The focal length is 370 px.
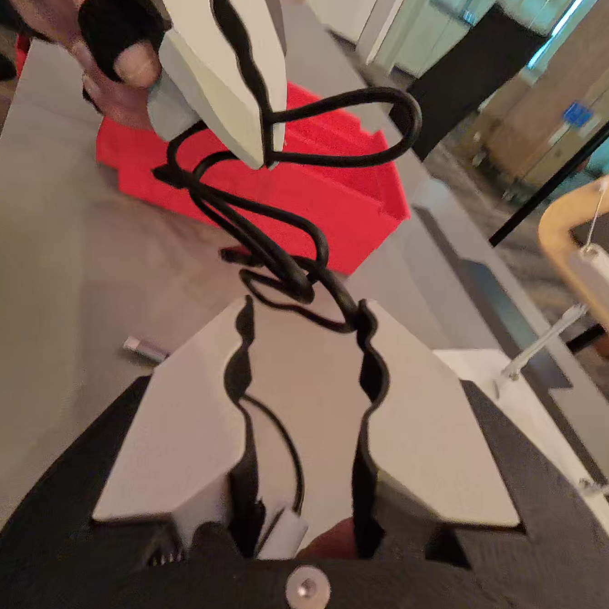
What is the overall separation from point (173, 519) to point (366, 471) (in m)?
0.04

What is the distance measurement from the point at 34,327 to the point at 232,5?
0.23m

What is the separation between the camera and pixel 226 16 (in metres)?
0.18

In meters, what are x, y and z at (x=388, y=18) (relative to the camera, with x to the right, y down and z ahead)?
(0.969, -3.246, 4.580)

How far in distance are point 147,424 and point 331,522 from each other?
0.22 meters

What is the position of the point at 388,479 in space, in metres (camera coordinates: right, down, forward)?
(0.016, 0.033, 0.066)

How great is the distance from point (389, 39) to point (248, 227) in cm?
571.3

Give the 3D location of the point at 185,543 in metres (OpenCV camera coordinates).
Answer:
(-0.021, 0.043, 0.062)

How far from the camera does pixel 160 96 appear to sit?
7.14 inches

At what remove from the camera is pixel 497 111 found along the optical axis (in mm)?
3861

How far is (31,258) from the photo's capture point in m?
0.29

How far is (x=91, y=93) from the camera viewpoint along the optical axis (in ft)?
0.73

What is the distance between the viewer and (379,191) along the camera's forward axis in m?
0.46

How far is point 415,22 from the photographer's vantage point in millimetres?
4793

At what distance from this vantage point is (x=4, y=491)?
186 millimetres

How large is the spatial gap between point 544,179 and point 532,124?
0.51m

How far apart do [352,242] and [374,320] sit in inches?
12.08

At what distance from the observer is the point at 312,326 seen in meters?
0.37
